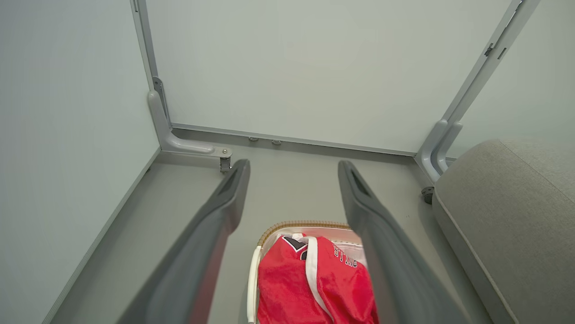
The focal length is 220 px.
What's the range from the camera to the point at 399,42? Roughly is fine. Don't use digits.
Twenty-five inches.

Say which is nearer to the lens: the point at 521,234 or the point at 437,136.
The point at 521,234.

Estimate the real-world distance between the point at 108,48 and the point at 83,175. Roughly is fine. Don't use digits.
Ten inches.

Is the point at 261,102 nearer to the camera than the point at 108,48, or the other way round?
The point at 108,48.

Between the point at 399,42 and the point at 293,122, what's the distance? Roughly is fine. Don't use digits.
Sixteen inches.

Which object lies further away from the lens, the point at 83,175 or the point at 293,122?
The point at 293,122.

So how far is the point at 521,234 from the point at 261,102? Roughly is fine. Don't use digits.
Thirty inches.

